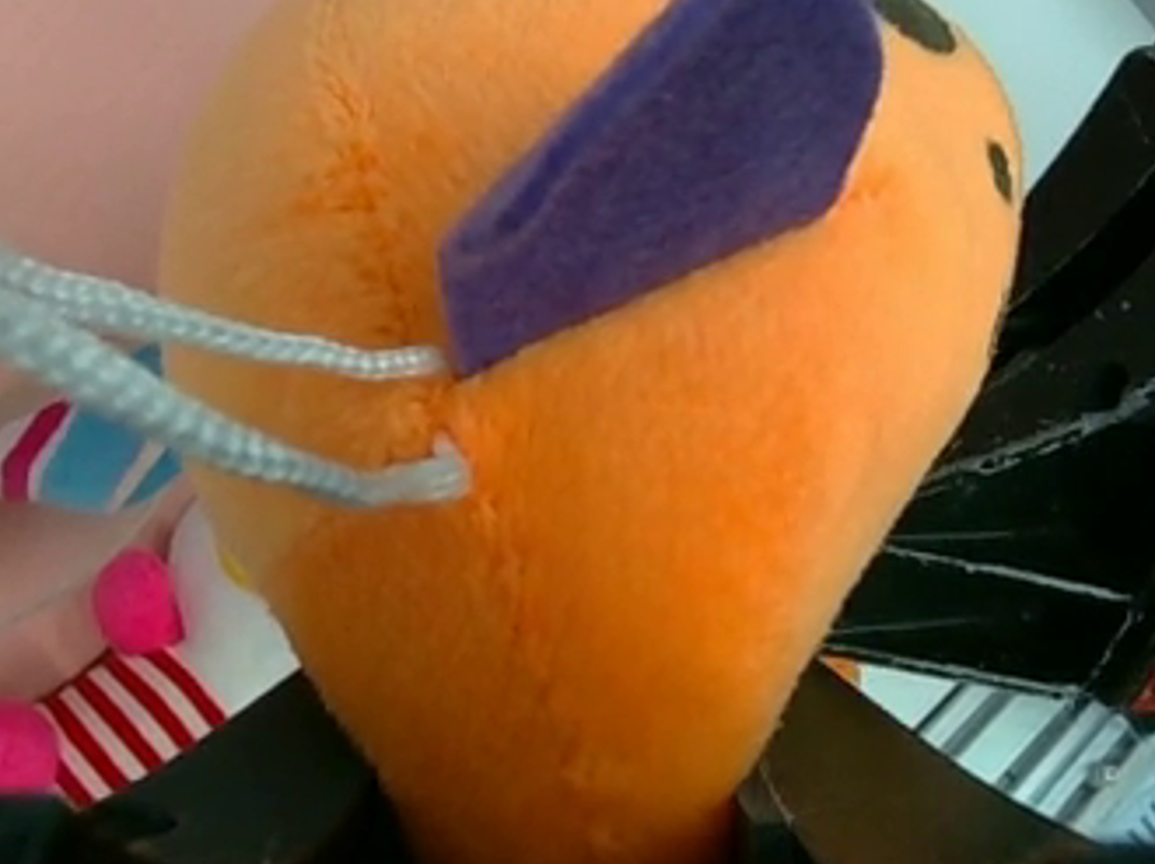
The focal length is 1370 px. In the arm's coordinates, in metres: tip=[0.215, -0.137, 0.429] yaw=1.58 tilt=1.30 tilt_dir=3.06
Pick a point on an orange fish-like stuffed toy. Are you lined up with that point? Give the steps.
Orange fish-like stuffed toy: pixel (603, 159)
Going straight down, the gripper lands at: (572, 566)
Gap right in the picture ~ -0.024 m, after correcting for the viewing angle (in raw pixels, the point is right of the landing spot)
Gap up in the picture ~ -0.001 m
Picture right, in the arm's axes = (cos(yaw), sin(yaw)) = (cos(1.58), sin(1.58)) = (-0.009, 1.000)
Picture up, in the arm's axes = (-sin(yaw), cos(yaw)) = (-1.000, -0.009)
Move = gap right * picture right + gap up * picture up = -0.024 * (-0.009, 1.000) + (-0.001) * (-1.000, -0.009) = (0.001, -0.024) m
Target = tip + move = (0.215, -0.137) + (0.001, -0.024) = (0.216, -0.161) m
Length of the move = sqrt(0.001**2 + (-0.024)**2) = 0.024 m
Lined up (within 0.02 m)? 0.024 >= 0.02, so no
